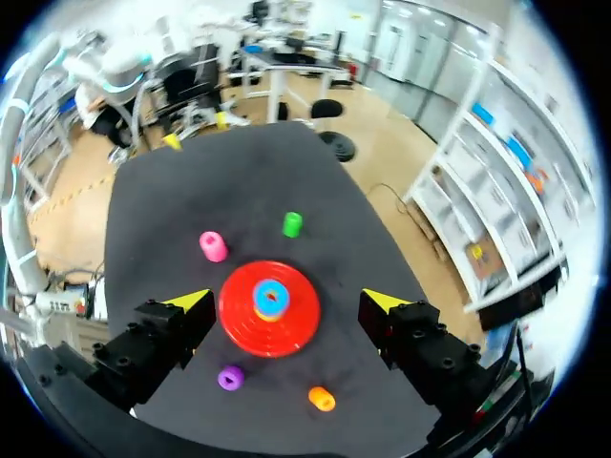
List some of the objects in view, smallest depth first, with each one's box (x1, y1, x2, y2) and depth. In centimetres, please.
- purple cylinder: [218, 365, 244, 391]; 21.6 cm
- red plate: [219, 260, 320, 358]; 28.7 cm
- pink cylinder: [200, 232, 228, 262]; 32.4 cm
- green cylinder: [283, 212, 303, 238]; 37.7 cm
- black office chair: [310, 99, 356, 162]; 124.9 cm

